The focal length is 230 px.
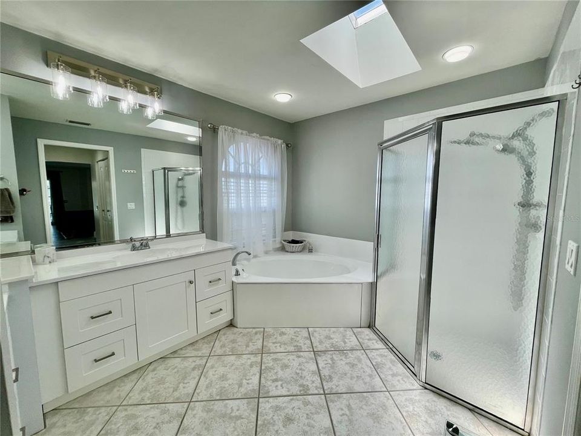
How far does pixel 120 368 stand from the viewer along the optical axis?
1.56 meters

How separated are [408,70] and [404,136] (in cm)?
67

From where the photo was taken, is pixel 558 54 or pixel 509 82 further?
pixel 509 82

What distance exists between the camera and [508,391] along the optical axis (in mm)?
1306

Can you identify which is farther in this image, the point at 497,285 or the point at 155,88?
the point at 155,88

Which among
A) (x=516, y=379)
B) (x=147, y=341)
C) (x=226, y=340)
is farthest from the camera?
(x=226, y=340)

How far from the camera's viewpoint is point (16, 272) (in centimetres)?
121

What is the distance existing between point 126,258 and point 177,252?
0.35m

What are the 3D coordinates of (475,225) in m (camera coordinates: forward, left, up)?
(1.37, -1.11, -0.05)

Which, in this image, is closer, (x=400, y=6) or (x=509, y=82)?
(x=400, y=6)

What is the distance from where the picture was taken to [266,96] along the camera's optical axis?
2.52 m

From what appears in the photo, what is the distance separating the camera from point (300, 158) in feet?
11.3

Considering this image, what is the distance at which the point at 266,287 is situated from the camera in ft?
7.32

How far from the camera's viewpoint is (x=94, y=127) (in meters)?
1.78

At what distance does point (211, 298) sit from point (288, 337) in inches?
31.4

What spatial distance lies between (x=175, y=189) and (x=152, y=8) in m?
1.36

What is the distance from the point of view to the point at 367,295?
2.29m

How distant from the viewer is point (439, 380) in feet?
5.01

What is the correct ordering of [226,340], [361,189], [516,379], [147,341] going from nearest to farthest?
[516,379] → [147,341] → [226,340] → [361,189]

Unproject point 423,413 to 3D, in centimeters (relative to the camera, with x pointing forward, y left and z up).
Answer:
(137, -80, -118)

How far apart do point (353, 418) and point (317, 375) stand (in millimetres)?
365

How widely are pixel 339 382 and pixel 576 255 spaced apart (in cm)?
145

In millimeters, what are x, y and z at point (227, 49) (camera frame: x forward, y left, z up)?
(1687, 463, 1245)
